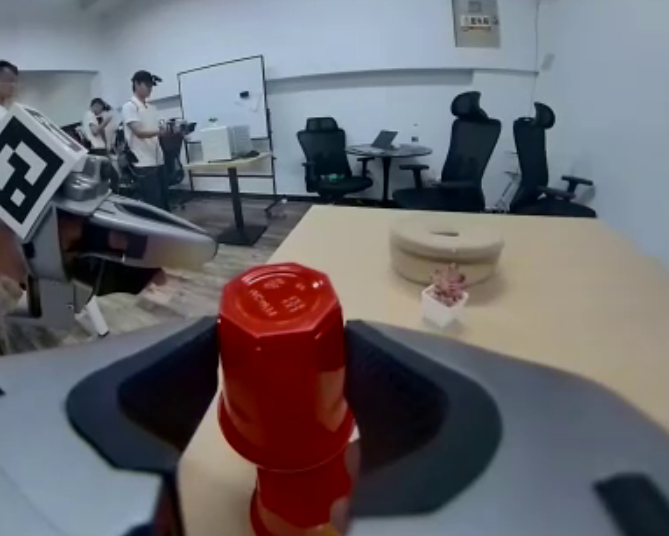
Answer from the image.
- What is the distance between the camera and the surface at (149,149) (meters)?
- 1.722 meters
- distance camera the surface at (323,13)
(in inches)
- 71.4 inches
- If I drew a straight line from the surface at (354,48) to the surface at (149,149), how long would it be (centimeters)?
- 218.1 centimeters
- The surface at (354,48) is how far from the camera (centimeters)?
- 198.7 centimeters
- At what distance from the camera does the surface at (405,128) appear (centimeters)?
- 240.3 centimeters
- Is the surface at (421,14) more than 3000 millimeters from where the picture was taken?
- no
